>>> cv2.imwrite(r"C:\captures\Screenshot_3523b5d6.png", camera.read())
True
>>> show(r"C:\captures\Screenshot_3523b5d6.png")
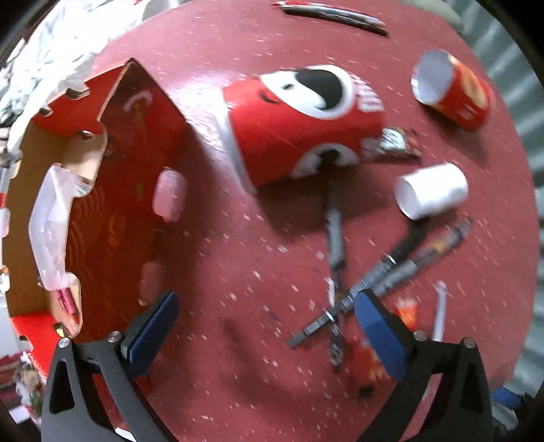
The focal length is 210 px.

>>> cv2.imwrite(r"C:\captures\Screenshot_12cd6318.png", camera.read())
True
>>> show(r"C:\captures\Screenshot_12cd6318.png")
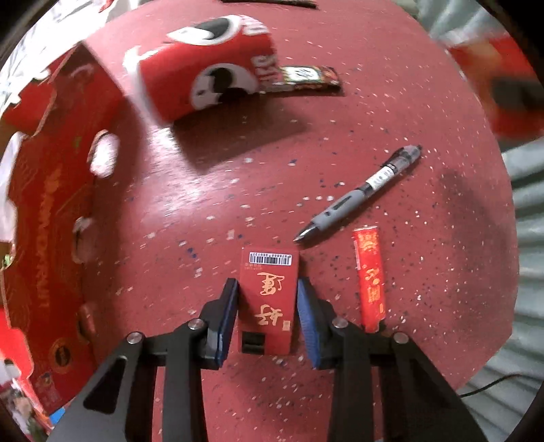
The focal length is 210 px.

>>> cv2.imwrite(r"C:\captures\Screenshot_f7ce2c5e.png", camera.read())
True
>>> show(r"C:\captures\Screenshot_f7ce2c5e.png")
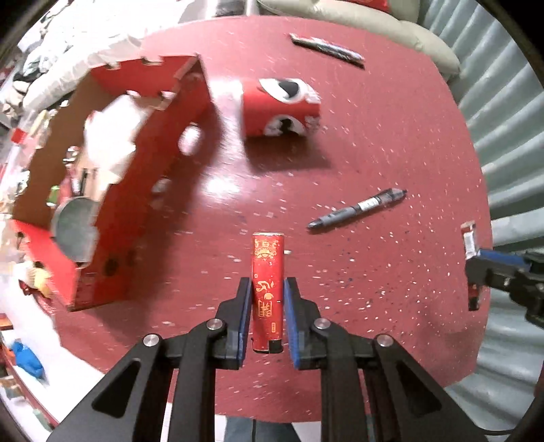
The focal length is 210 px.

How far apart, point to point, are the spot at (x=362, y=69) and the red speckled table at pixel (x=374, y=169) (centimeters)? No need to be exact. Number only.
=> 22
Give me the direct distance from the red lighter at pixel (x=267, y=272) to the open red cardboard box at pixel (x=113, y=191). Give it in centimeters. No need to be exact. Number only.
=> 15
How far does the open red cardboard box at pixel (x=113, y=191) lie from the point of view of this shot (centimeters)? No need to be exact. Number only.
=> 14
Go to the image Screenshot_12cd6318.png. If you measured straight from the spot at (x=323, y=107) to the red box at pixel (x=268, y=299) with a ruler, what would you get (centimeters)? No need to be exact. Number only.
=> 14
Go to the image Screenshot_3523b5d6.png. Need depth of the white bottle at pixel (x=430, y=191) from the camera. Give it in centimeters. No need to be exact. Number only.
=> 10
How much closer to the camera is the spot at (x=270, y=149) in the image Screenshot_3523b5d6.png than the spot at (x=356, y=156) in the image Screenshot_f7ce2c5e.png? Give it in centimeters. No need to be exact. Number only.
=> 15
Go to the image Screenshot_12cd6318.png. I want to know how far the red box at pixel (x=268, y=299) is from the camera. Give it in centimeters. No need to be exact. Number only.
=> 11
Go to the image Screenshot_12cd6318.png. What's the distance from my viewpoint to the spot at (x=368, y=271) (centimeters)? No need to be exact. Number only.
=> 12
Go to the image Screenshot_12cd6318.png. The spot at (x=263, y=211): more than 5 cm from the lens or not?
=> yes
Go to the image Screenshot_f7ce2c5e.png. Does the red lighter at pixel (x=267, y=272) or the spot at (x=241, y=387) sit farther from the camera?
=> spot at (x=241, y=387)
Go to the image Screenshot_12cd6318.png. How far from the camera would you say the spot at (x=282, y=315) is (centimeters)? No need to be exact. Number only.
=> 11
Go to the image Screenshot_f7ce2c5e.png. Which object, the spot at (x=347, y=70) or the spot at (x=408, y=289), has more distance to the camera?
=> spot at (x=347, y=70)
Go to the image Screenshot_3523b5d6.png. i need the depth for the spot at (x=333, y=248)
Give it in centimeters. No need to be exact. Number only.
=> 13
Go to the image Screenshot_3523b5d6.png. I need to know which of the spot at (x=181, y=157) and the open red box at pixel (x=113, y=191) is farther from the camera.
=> spot at (x=181, y=157)
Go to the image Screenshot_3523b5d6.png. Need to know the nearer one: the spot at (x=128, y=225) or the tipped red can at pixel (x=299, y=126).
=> tipped red can at pixel (x=299, y=126)
